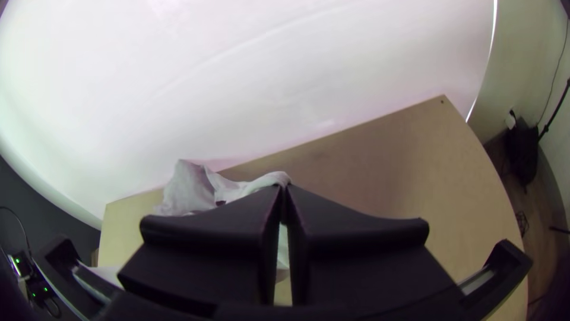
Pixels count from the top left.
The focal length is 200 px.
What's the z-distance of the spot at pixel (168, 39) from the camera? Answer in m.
Close to 0.248 metres.
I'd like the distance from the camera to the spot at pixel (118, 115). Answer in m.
Somewhere near 0.324 metres.
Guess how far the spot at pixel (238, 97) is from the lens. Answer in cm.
34.8 centimetres from the camera.
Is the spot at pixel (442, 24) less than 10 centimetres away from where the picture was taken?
nope
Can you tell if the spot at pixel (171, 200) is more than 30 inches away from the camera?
nope
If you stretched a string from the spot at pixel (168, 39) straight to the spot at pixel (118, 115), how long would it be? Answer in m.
Close to 0.215 metres.
